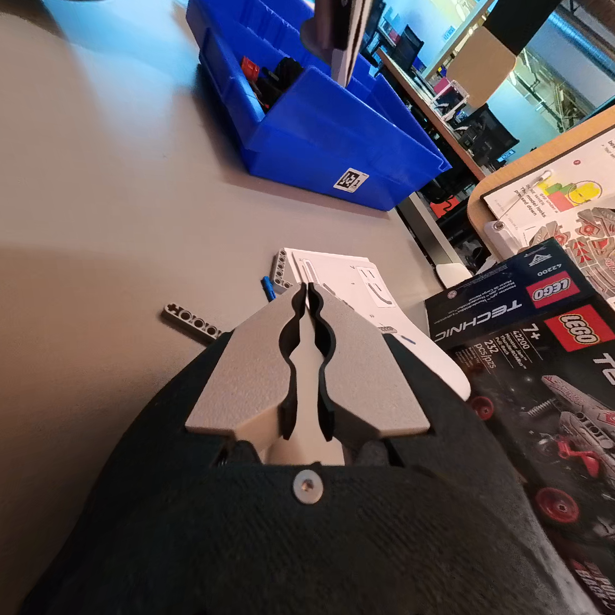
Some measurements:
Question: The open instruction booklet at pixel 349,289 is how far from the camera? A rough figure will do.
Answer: 0.26 m

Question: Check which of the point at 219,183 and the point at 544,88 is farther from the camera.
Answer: The point at 544,88

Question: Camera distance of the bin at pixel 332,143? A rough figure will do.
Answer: 0.26 m

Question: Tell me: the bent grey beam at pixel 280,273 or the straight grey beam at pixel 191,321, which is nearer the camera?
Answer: The straight grey beam

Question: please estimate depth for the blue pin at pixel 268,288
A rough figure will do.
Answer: 0.20 m

